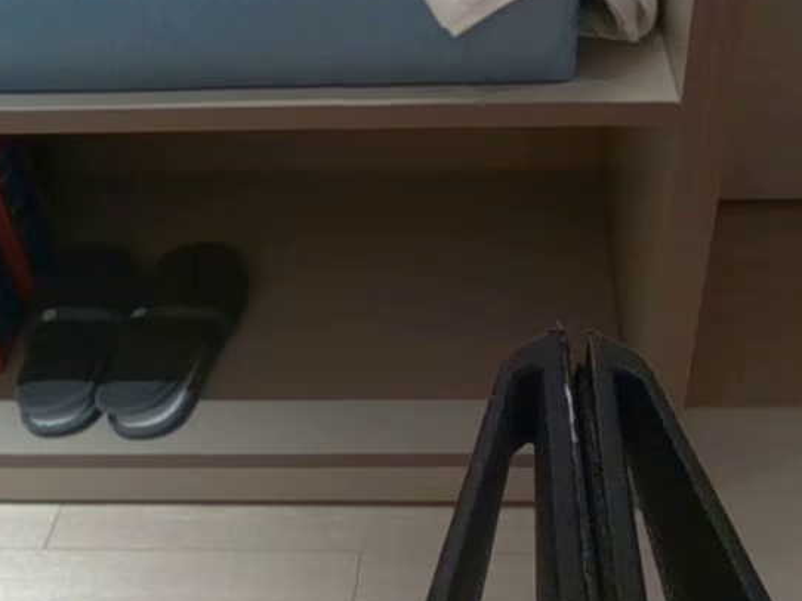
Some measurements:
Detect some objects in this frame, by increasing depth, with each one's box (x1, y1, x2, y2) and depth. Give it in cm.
1. dark gray slide sandal: [16, 244, 141, 438]; 100.6 cm
2. dark gray slide sandal: [96, 243, 250, 440]; 102.7 cm

